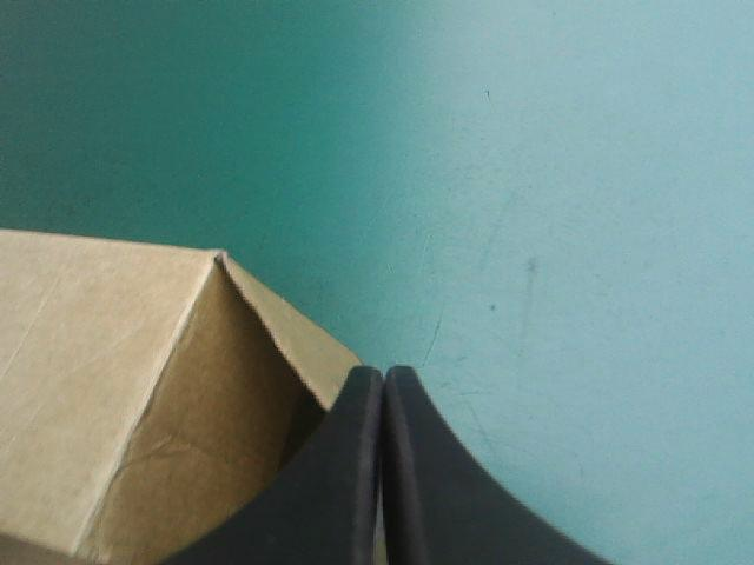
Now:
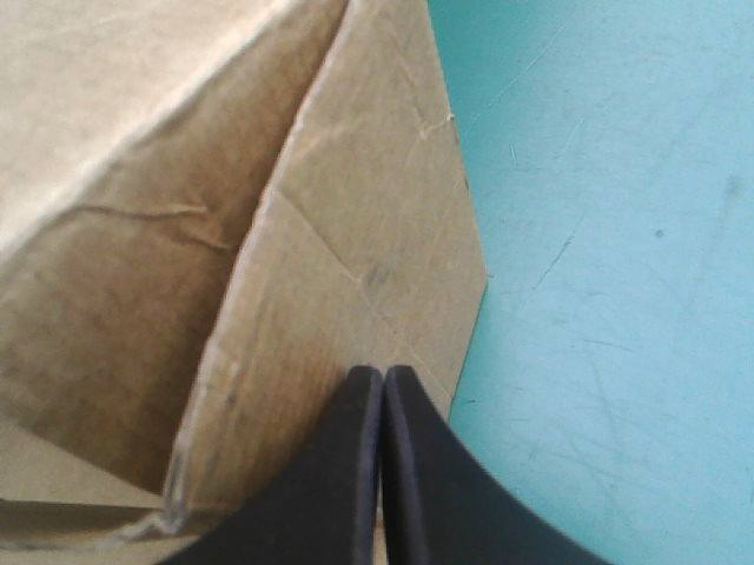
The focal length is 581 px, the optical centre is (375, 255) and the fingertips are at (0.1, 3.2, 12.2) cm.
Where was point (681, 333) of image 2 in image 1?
[519, 374]
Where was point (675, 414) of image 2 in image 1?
[527, 431]
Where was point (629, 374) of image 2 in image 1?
[494, 411]
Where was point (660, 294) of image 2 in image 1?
[502, 350]
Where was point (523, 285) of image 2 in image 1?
[416, 364]
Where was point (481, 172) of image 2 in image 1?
[370, 286]
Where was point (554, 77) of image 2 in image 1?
[404, 206]
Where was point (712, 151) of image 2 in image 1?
[514, 243]
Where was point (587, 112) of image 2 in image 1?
[431, 228]
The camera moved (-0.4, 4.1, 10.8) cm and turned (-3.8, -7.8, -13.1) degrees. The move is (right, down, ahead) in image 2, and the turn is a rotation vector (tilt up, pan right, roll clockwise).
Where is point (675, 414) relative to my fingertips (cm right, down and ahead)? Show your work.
In image 1: (527, 431)
Lens distortion: small
With the camera's turn undone = (527, 431) rotated by (3.8, 7.8, 13.1) degrees = (569, 436)
Disparity in x = 569 - 675 = -106 px
Pixels from centre = 569 - 375 = 194 px
Depth = (focal length * move right - pixels from centre * move ahead) / disparity = (581 * (-0.4) - 194 * 10.8) / (-106) = (-232.4 - 2095.2) / (-106) = -2327.6 / (-106) = 22.0 cm
Right of the camera ~ 11.2 cm
Down from the camera ~ 6.0 cm
Offset = (right, down, depth) - fingertips = (11.2, 6.0, 22.0) - (0.1, 3.2, 12.2) = (11.1, 2.8, 9.8) cm
Between the fingers? no
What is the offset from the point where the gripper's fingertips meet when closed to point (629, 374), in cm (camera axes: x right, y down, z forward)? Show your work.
In image 1: (494, 411)
Lens distortion: small
With the camera's turn undone = (494, 411) rotated by (3.8, 7.8, 13.1) degrees = (540, 407)
Disparity in x = 540 - 629 = -89 px
Pixels from centre = 540 - 375 = 165 px
Depth = (focal length * move right - pixels from centre * move ahead) / disparity = (581 * (-0.4) - 165 * 10.8) / (-89) = (-232.4 - 1782) / (-89) = -2014.4 / (-89) = 22.6 cm
Right of the camera = (x - centre x) * depth / focal length = (629 - 375) * 22.6 / 581 = 9.9 cm
Down from the camera = (y - centre y) * depth / focal length = (374 - 255) * 22.6 / 581 = 4.6 cm
Offset = (right, down, depth) - fingertips = (9.9, 4.6, 22.6) - (0.1, 3.2, 12.2) = (9.8, 1.4, 10.4) cm
Between the fingers? no
